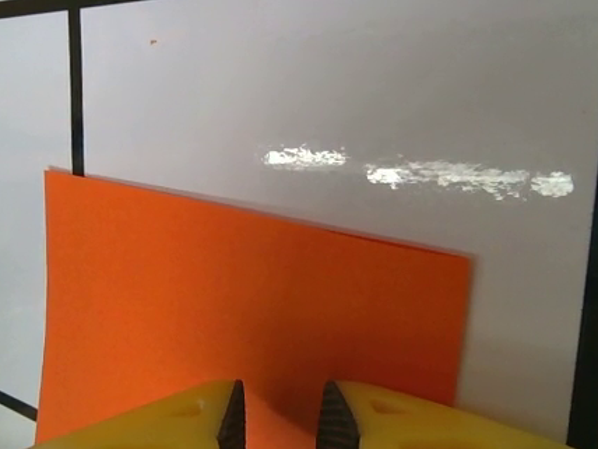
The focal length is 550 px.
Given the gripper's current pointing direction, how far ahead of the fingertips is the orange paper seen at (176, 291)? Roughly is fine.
Still 2 cm.
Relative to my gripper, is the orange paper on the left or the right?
Going by the photo, left.
